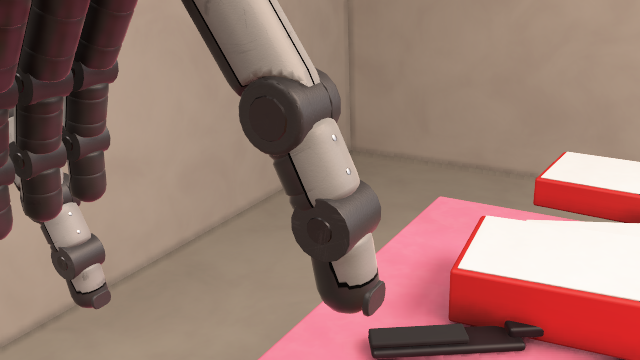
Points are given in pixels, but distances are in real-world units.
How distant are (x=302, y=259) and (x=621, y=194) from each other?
67.22 inches

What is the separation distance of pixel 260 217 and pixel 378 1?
1589mm

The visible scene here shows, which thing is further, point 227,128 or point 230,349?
point 227,128

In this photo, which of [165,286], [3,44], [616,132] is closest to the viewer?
[3,44]

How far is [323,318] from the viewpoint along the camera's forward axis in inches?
37.80

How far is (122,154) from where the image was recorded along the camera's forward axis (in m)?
2.542

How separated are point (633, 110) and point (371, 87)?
156.0 cm

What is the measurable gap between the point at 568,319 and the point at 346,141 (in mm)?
3372

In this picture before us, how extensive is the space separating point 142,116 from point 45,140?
2468 millimetres

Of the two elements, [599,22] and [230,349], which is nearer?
[230,349]

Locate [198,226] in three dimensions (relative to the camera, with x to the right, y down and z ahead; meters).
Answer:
(-0.604, 0.231, 3.017)

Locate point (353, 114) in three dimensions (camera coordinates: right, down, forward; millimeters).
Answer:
(229, -448, 4151)

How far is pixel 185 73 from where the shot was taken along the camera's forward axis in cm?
278.0

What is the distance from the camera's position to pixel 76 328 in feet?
7.541

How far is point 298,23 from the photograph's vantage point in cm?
348.1

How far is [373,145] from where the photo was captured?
4144 mm

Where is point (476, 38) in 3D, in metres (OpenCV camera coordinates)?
(0.913, -0.826, 3.543)

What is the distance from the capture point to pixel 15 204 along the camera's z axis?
216.6 cm

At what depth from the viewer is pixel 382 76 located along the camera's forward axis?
3.943m

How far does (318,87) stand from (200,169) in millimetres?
2857

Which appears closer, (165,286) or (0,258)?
(0,258)

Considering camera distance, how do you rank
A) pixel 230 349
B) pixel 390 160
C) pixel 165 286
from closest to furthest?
pixel 230 349, pixel 165 286, pixel 390 160

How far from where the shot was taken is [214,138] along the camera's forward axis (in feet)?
9.900
